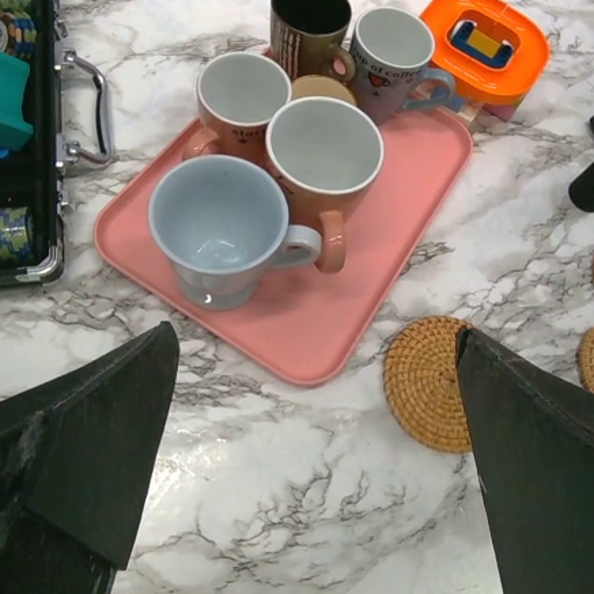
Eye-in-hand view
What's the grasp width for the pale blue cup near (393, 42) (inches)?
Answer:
I'd put it at 3.1 inches.
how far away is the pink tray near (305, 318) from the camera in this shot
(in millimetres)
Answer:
Its depth is about 418 millimetres.
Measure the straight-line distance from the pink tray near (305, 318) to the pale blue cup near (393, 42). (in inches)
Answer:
Estimated: 9.8 inches.
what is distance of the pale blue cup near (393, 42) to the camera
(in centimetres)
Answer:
About 45.8 centimetres.
